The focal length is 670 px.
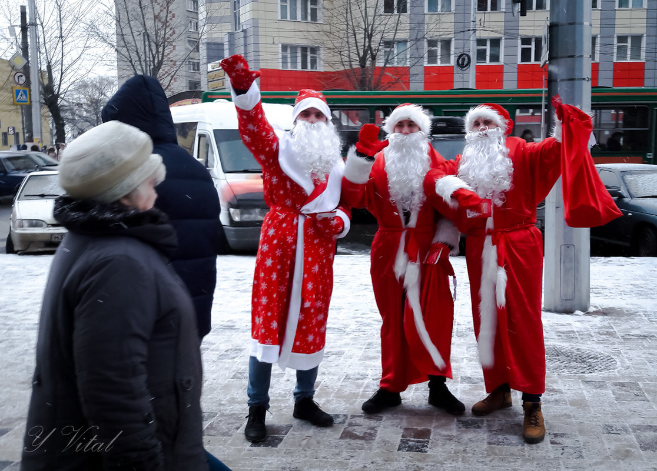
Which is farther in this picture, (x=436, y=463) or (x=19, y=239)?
(x=19, y=239)

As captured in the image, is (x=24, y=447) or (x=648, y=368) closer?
(x=24, y=447)

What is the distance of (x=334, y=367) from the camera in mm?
4949

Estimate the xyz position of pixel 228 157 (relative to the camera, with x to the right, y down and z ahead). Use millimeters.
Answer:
(-1677, -1298, 11195)

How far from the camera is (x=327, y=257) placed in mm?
3855

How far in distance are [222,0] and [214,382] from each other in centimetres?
3020

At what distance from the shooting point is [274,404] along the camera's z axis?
430 centimetres

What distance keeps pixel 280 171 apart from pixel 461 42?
2996 centimetres

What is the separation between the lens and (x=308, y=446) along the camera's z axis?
144 inches

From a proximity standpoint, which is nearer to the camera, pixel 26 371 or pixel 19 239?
pixel 26 371

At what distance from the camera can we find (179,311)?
1.90 m

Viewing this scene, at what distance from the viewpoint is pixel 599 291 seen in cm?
724

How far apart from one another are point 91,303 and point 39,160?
2414 centimetres

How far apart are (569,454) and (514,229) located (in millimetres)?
1254

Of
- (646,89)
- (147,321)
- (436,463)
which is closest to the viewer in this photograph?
(147,321)

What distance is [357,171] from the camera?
3.77 metres

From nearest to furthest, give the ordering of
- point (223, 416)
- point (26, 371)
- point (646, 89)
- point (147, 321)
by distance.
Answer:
point (147, 321) → point (223, 416) → point (26, 371) → point (646, 89)

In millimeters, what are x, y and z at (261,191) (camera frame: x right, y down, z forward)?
(-1060, -685, 10539)

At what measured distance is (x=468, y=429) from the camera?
12.5 ft

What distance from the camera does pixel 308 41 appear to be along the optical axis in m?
32.9

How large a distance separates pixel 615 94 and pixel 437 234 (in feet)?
51.7

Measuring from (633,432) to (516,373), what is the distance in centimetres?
69

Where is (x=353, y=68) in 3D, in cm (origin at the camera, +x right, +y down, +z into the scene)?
(108, -723, 2897)
